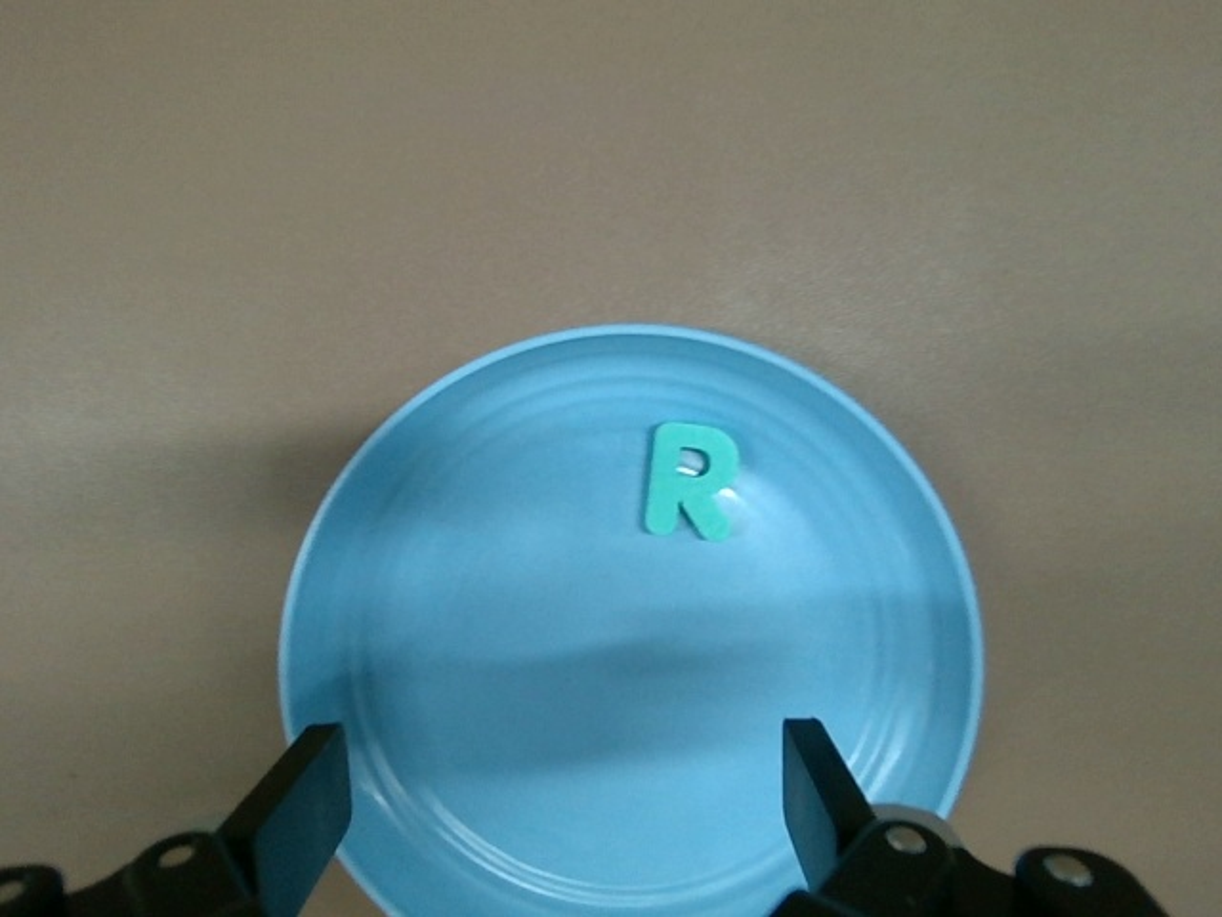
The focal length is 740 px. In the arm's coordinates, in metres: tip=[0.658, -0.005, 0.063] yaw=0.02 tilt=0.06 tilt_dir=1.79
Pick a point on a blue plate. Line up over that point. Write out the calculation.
Blue plate: at (562, 682)
Going straight down, the gripper lands at: (580, 645)
Offset right in the image ~ -0.006 m
Offset up in the image ~ -0.012 m
Image right, in the arm's axes = (cos(yaw), sin(yaw)) = (cos(0.02), sin(0.02)) = (1.000, 0.020)
Image up, in the arm's axes = (-sin(yaw), cos(yaw)) = (-0.020, 1.000)
Move = offset right * image right + offset up * image up = -0.006 * (1.000, 0.020) + (-0.012) * (-0.020, 1.000) = (-0.006, -0.012) m
Target = tip + move = (0.658, -0.005) + (-0.006, -0.012) = (0.652, -0.017) m
Length of the move = sqrt((-0.006)**2 + (-0.012)**2) = 0.013 m
Lined up before moving (within 0.02 m)? 0.013 < 0.02, so yes
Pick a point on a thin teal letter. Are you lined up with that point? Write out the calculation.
Thin teal letter: at (676, 488)
Going straight down, the gripper lands at: (580, 645)
Offset right in the image ~ 0.029 m
Offset up in the image ~ 0.048 m
Image right, in the arm's axes = (cos(yaw), sin(yaw)) = (cos(0.02), sin(0.02)) = (1.000, 0.020)
Image up, in the arm's axes = (-sin(yaw), cos(yaw)) = (-0.020, 1.000)
Move = offset right * image right + offset up * image up = 0.029 * (1.000, 0.020) + 0.048 * (-0.020, 1.000) = (0.028, 0.049) m
Target = tip + move = (0.658, -0.005) + (0.028, 0.049) = (0.686, 0.044) m
Length of the move = sqrt(0.028**2 + 0.049**2) = 0.056 m
Lined up (within 0.02 m)? 0.056 >= 0.02, so no
